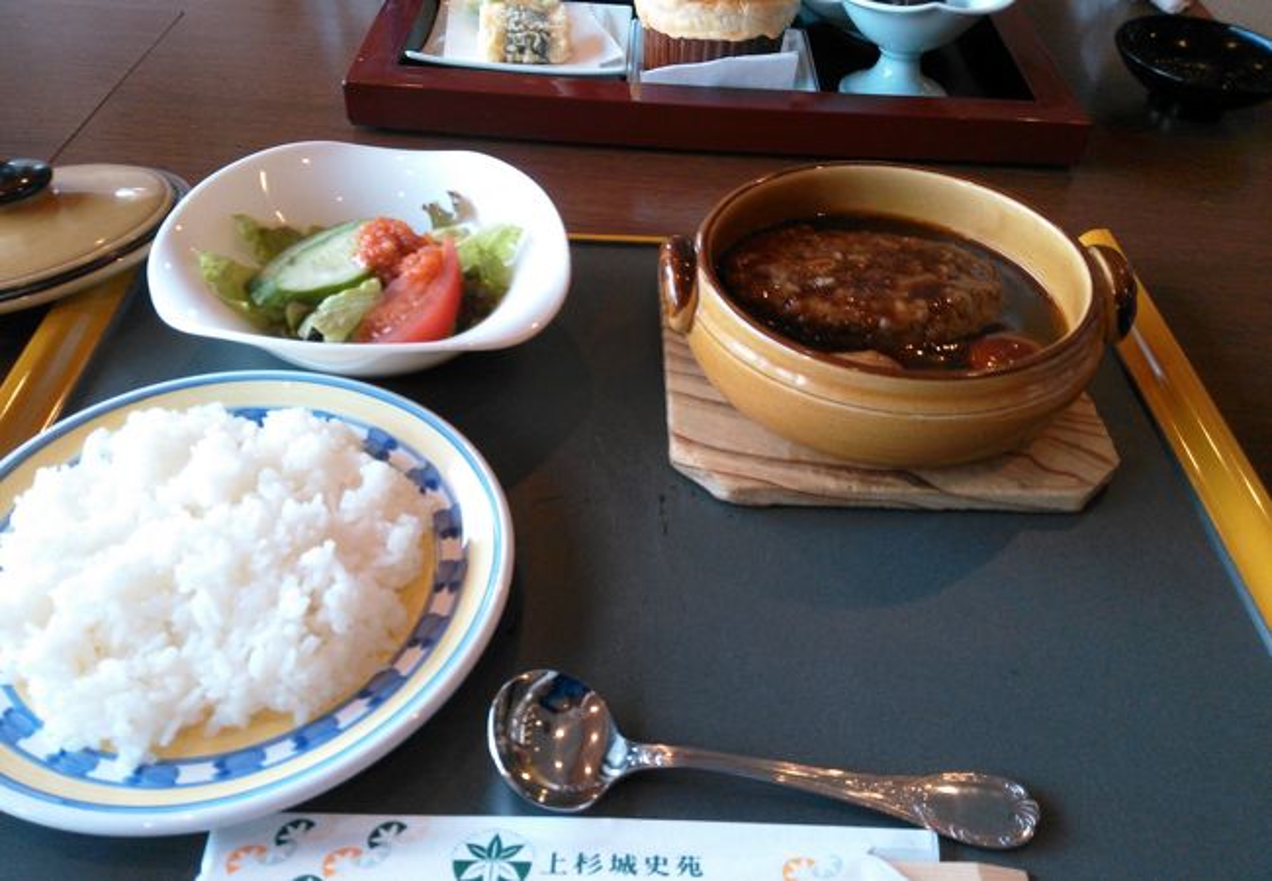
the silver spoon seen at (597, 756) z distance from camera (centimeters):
37
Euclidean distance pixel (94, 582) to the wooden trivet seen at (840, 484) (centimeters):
27
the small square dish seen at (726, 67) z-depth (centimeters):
68
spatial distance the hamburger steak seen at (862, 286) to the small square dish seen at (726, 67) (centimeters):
26
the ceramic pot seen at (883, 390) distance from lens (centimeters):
42
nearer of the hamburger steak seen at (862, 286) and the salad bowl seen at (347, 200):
hamburger steak
